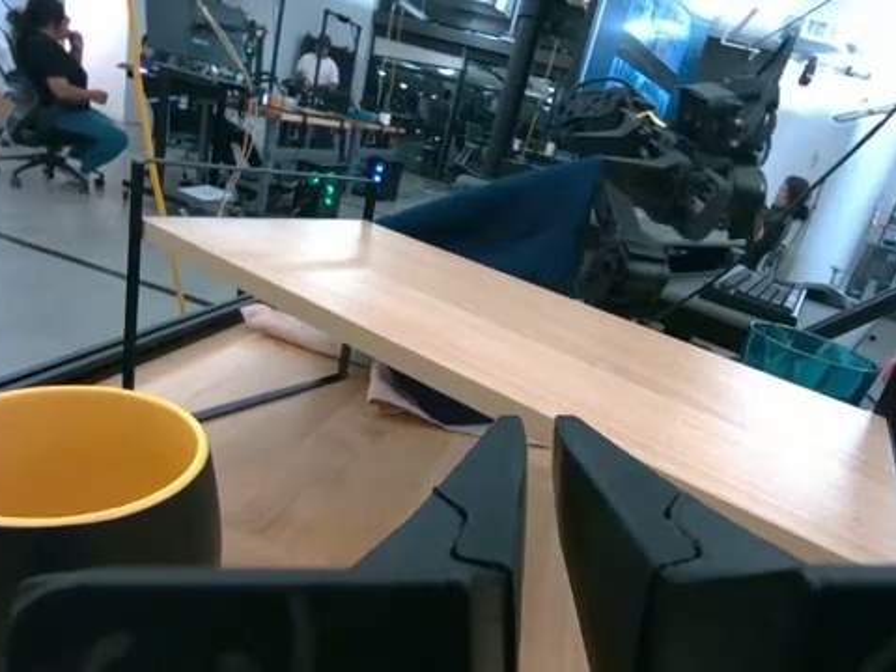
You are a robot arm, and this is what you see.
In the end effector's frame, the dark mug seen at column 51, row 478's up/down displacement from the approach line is 7.4 centimeters down.
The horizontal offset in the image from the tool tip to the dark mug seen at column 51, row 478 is 17.8 centimeters left.
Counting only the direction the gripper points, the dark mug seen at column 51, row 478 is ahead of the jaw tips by 10.2 centimeters.
